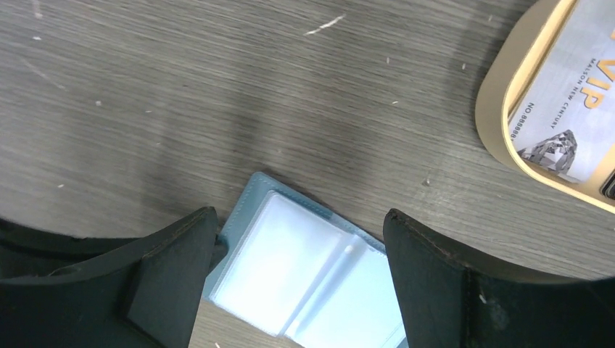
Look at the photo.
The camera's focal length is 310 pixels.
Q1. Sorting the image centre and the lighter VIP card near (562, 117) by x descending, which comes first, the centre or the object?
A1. the object

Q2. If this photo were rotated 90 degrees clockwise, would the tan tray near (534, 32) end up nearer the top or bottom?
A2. bottom

